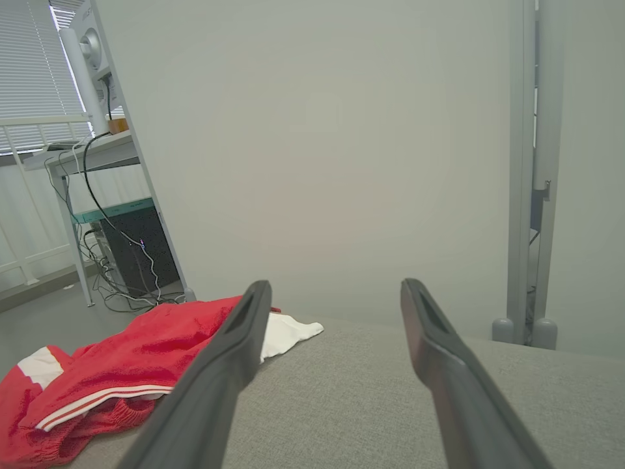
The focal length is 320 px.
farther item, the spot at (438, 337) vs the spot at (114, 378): the spot at (114, 378)
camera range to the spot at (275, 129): 29.0 inches
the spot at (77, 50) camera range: 43.4 inches
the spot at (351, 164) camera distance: 26.2 inches
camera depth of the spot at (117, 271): 65.9 inches
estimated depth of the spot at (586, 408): 9.3 inches
